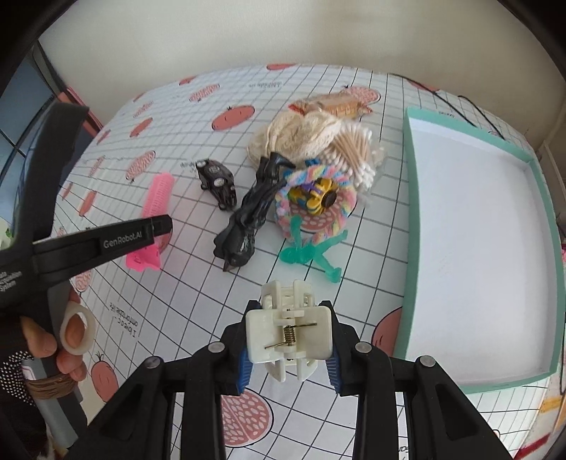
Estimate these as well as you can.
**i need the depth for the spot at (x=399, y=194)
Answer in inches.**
7.1

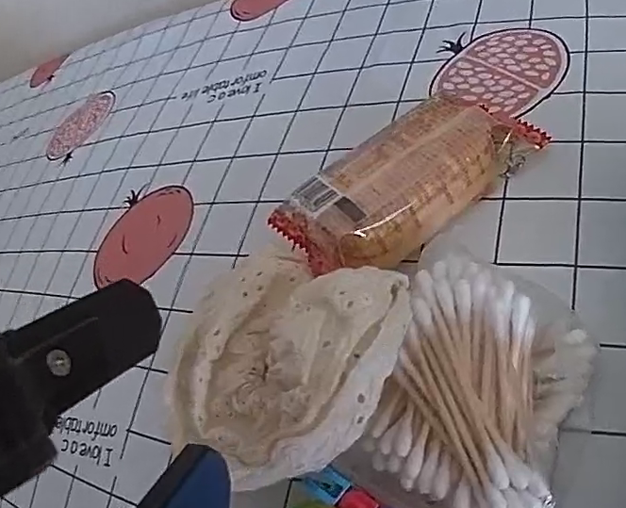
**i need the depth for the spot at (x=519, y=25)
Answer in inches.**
10.3

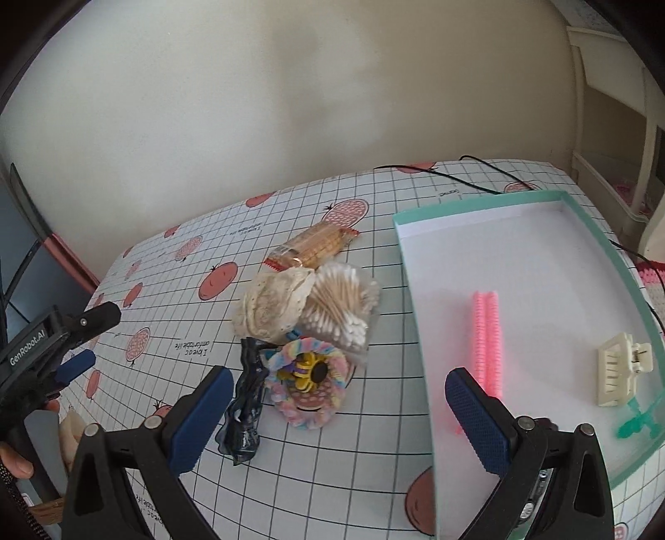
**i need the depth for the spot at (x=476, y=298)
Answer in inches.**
6.8

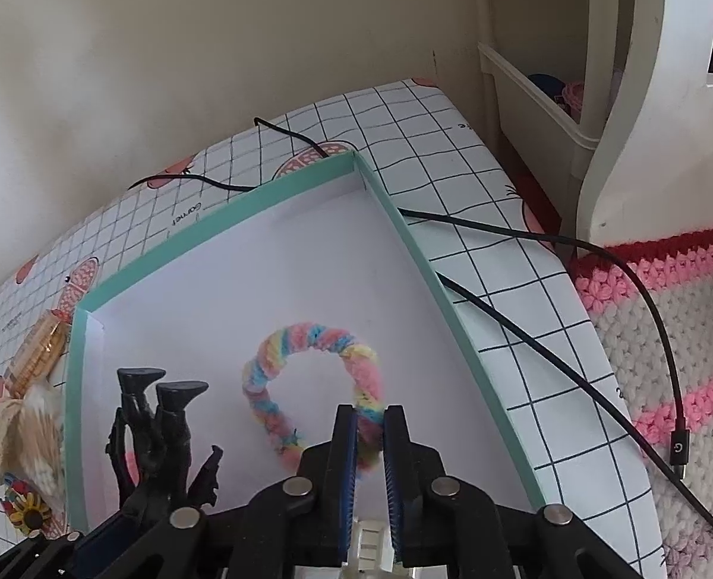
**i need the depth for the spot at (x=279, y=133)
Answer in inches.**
12.0

